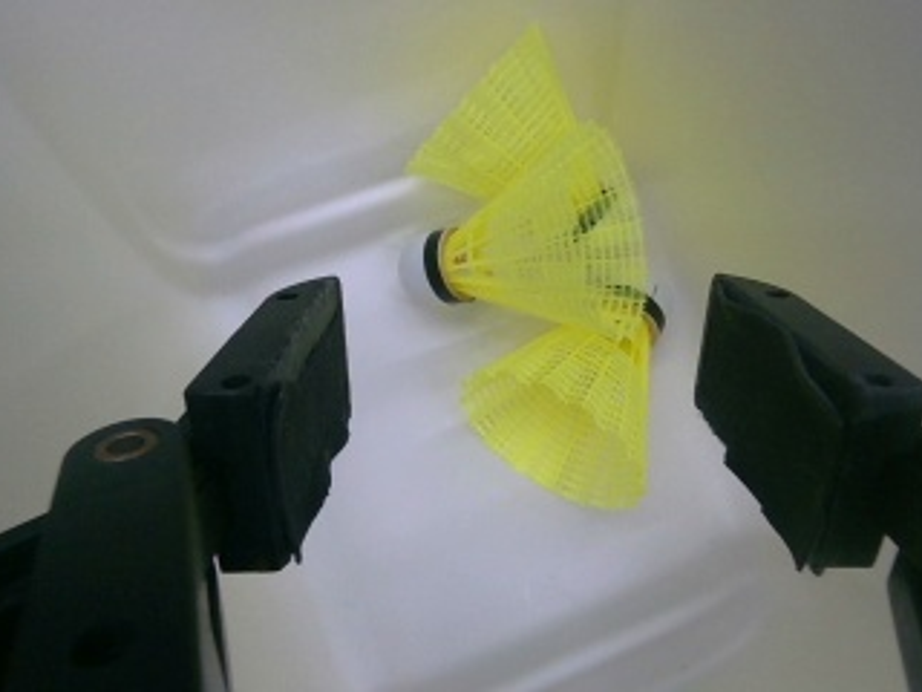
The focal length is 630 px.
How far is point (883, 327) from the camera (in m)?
0.148
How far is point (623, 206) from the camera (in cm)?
21.5
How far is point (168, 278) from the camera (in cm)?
22.3
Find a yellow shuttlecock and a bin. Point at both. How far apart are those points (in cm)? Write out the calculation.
Yellow shuttlecock: at (514, 116), depth ≈ 19.7 cm
Bin: at (139, 154), depth ≈ 19.2 cm
Offset in the image plane ≈ 11.7 cm
Depth offset = 19.7 - 19.2 = 0.5 cm
Total distance = √(offset in the image plane² + depth offset²) = √(11.7² + 0.5²) = 11.7 cm
